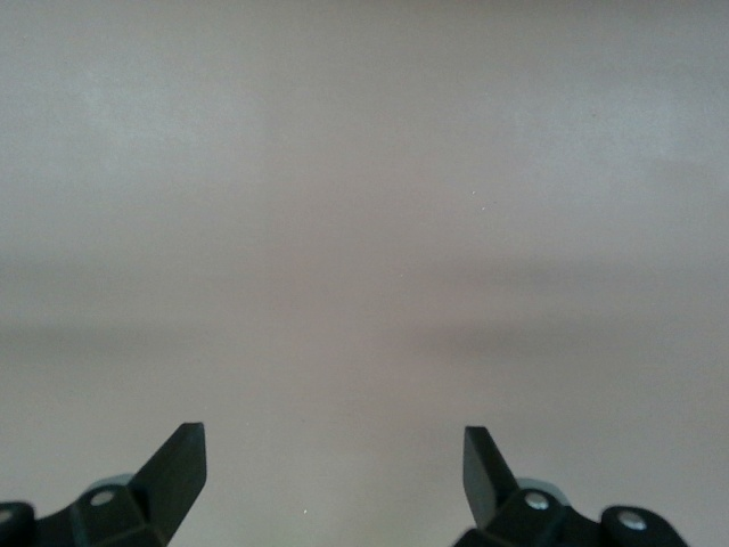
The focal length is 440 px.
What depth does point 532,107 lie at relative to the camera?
1.677 feet

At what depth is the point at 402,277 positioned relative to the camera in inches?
21.55

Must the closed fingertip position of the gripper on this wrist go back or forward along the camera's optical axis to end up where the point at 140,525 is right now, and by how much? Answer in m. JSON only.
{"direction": "back", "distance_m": 0.062}

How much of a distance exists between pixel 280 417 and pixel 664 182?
567mm

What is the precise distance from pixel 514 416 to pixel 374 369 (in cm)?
20.2

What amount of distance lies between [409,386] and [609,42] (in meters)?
0.475

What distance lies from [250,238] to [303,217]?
70mm

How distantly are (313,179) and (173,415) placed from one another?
1.173 ft

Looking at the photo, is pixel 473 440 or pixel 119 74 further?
pixel 119 74

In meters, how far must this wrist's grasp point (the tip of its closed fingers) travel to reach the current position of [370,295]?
0.389

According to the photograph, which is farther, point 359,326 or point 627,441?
point 627,441

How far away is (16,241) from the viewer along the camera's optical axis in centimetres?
52.1

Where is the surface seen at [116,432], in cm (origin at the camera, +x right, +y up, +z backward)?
(-33.1, -20.8, -57.8)

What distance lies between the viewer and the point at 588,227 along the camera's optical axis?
54.2cm

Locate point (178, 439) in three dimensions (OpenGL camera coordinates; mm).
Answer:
(-59, -51, -136)

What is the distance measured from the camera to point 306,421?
583 mm

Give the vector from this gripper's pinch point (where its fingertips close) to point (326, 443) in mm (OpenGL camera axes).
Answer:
(-44, -167, -427)

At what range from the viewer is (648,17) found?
19.49 inches

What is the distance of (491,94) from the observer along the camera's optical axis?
1.662 ft

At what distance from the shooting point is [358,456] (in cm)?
59.7

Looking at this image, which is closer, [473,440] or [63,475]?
[473,440]

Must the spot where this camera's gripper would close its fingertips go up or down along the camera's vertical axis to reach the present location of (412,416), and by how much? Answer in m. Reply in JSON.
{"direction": "down", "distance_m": 0.128}

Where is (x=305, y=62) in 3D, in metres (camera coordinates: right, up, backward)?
(-0.069, 0.239, -0.492)

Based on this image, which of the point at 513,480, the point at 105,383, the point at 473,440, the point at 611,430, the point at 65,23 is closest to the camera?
the point at 513,480

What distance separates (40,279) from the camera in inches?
20.95

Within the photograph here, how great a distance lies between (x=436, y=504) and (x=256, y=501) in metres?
0.251

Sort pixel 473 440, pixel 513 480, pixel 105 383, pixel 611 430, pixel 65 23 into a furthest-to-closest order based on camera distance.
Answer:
pixel 611 430
pixel 105 383
pixel 65 23
pixel 473 440
pixel 513 480
